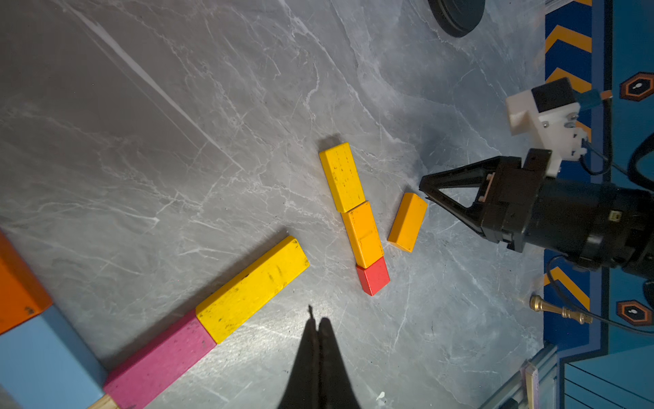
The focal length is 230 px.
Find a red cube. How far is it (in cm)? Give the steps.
Location: (373, 276)
Opposite edges: (360, 282), (388, 272)
Size in the image = √((388 - 360)² + (282 - 272)²) = 30 px
Actual size ≈ 3.3 cm
Distance = focal length × actual size / size in the image = 230 × 3.3 / 30 = 25.3 cm
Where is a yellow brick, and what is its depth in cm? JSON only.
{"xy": [341, 177], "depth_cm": 22.2}
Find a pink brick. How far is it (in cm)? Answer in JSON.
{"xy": [158, 358], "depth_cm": 15.7}
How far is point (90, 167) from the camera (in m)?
0.15
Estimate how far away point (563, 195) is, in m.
0.19
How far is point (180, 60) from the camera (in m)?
0.17
